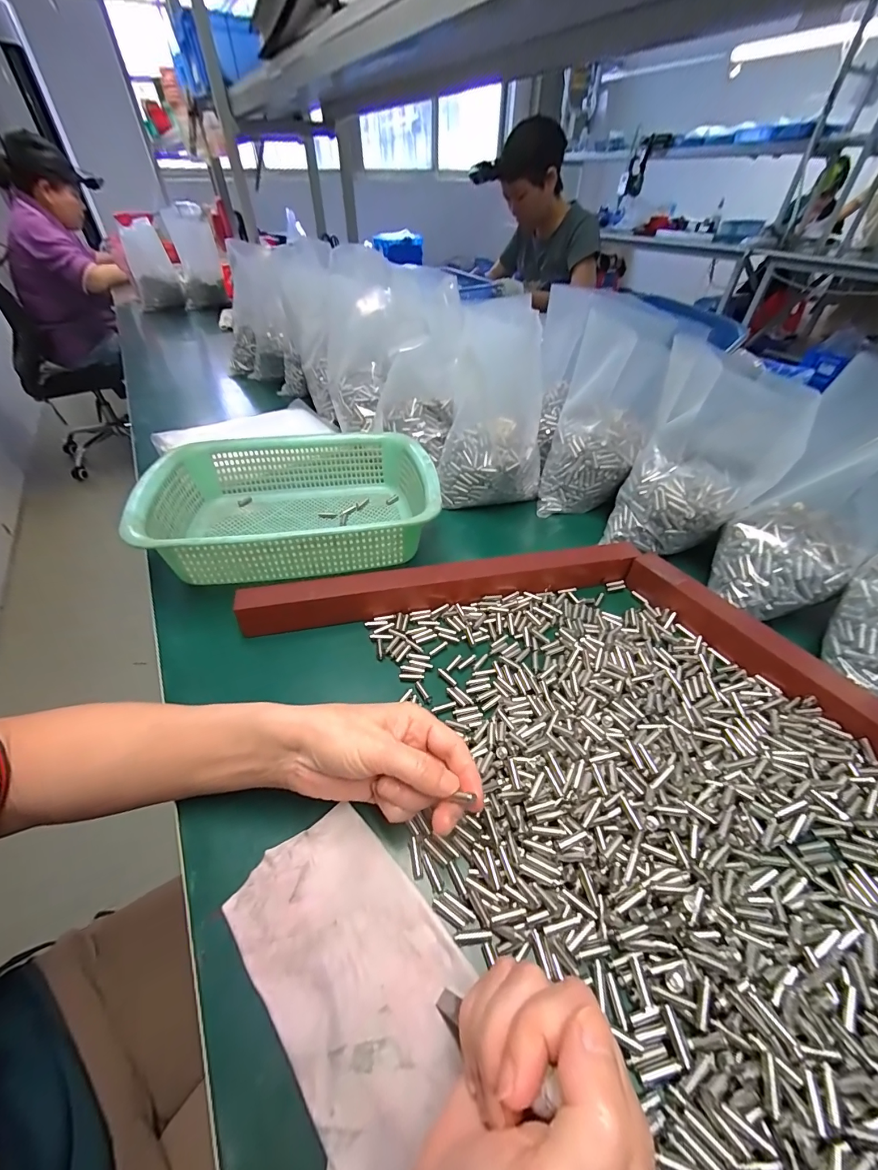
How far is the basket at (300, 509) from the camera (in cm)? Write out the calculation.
Edge pixels: (120, 519), (441, 500)
True size ≈ 37.4 cm
Size in the image = sqrt((441 - 120)^2 + (519 - 500)^2) = 322 px
Focal length ≈ 420 px
Depth = focal length * true size / size in the image = 420 * 37.4 / 322 = 48.8 cm
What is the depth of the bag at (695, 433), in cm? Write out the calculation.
Edge pixels: (739, 353), (663, 554)
True size ≈ 22.4 cm
Size in the image = sqrt((739 - 663)^2 + (554 - 353)^2) = 215 px
Depth = focal length * true size / size in the image = 420 * 22.4 / 215 = 43.8 cm
